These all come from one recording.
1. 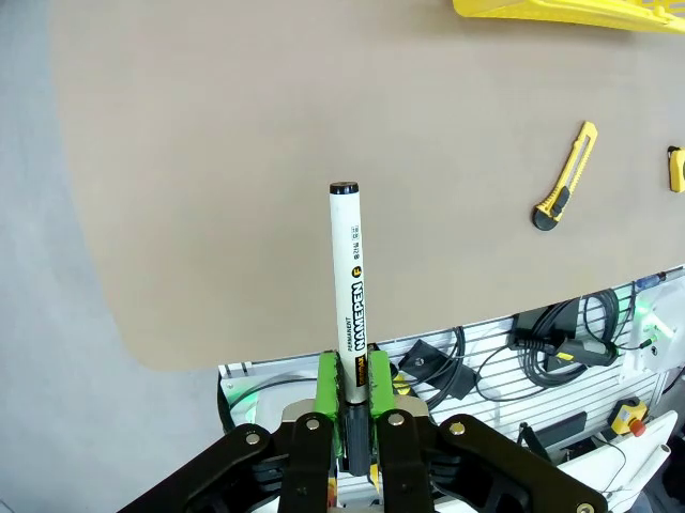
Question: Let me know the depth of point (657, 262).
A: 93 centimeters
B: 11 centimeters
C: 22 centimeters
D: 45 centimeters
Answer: D

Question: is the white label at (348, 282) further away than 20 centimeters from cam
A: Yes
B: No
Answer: B

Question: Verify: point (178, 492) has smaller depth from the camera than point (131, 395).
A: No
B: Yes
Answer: B

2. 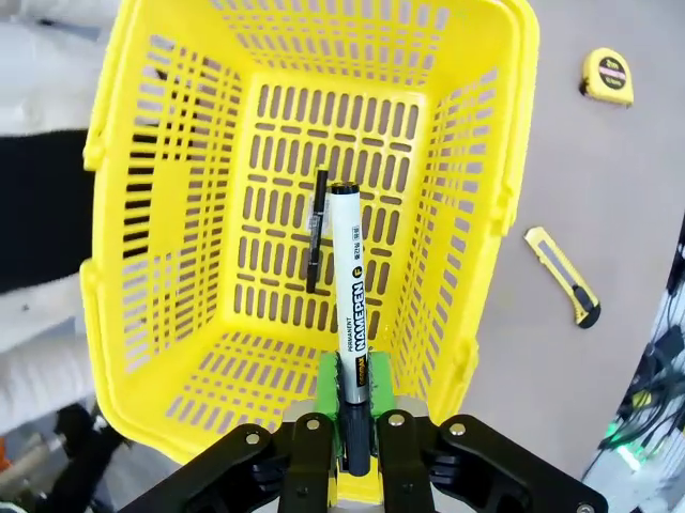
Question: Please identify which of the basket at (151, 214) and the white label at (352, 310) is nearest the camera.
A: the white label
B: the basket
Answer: A

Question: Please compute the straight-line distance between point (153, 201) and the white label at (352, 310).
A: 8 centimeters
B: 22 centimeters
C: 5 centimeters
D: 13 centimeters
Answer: B

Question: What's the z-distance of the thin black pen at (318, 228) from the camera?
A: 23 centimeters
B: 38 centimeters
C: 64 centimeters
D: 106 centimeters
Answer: B

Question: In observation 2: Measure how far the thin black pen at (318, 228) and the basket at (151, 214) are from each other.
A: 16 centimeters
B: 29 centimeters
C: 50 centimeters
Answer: A

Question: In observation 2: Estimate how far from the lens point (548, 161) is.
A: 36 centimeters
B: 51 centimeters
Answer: A

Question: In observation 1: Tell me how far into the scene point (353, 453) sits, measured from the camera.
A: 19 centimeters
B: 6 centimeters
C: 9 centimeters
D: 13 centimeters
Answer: D

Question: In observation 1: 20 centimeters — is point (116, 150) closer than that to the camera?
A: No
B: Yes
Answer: A

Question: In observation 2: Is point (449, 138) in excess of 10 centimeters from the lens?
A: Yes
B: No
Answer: A

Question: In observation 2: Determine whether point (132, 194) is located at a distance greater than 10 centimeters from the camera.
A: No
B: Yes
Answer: B

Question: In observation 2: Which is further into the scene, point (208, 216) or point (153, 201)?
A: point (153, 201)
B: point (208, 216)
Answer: B

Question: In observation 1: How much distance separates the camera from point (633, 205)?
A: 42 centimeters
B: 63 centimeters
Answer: A

